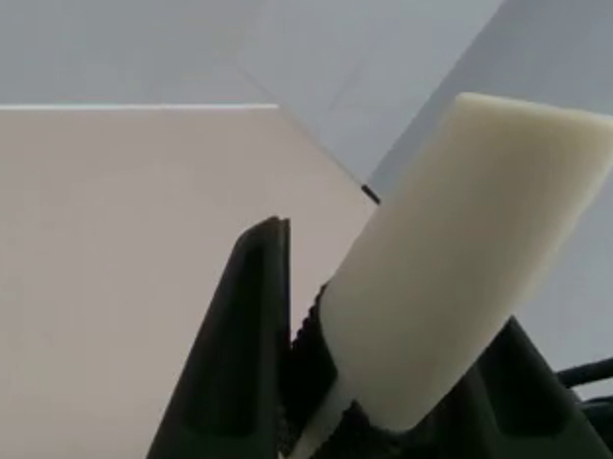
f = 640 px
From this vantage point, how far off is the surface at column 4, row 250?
roughly 47.8 cm
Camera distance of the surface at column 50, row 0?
roughly 57.9 cm
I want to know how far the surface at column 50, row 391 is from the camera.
roughly 41.1 cm
